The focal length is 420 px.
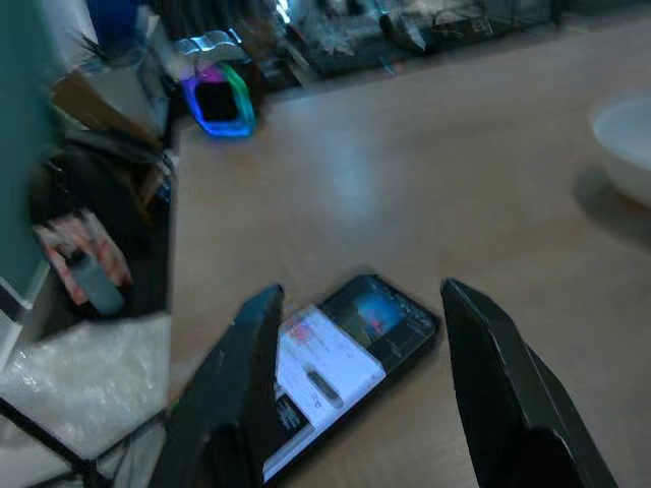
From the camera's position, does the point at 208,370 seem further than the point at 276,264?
No

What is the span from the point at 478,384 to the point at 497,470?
0.59 inches

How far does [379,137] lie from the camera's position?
1.581 ft

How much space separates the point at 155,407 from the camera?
1.043 meters

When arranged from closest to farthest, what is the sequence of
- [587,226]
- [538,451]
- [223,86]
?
[538,451] < [587,226] < [223,86]

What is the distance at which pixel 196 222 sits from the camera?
38.8 cm

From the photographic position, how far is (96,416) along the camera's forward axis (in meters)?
1.048

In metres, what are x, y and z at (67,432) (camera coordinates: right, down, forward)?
(-0.639, 0.463, 1.014)

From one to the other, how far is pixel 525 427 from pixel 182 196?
0.416 metres

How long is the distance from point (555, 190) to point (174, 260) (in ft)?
1.060

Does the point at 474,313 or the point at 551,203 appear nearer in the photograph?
the point at 474,313

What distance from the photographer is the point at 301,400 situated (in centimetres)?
20.7

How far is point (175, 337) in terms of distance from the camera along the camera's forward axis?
0.275m

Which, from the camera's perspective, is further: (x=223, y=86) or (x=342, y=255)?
(x=223, y=86)

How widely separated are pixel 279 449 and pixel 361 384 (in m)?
0.050

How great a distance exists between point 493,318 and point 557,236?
0.263 metres

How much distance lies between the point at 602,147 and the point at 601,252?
0.090 metres

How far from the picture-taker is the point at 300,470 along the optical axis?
0.630ft

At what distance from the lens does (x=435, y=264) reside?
29.8 cm

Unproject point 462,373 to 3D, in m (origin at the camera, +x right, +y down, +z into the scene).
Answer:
(0.029, 0.029, 0.091)

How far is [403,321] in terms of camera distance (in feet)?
0.785

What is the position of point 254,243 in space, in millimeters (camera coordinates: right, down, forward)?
(-63, 1, 349)

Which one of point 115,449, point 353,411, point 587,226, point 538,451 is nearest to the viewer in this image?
point 538,451
